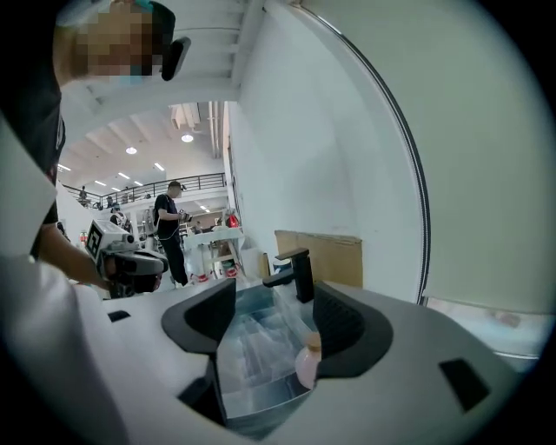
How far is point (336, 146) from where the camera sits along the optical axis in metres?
0.319

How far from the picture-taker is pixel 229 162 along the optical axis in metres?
5.474

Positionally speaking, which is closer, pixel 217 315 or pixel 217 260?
pixel 217 315

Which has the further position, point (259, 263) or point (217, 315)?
point (259, 263)

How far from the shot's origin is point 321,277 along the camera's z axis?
435mm

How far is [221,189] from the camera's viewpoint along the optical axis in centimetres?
635.9

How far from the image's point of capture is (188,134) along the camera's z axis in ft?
15.623

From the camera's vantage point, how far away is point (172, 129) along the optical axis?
425.1 cm

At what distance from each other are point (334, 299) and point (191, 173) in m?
7.401

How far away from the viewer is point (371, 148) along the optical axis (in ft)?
0.716

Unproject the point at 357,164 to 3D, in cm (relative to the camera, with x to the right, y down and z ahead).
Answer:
(18.6, -12.6, 26.2)

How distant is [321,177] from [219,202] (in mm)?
6758

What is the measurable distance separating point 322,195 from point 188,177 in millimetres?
7129

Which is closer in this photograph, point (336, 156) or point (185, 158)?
point (336, 156)

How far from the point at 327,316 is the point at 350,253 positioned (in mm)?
289

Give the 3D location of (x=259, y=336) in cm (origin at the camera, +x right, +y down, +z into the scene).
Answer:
(-6.5, 42.8, 37.7)

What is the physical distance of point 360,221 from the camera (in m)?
0.280
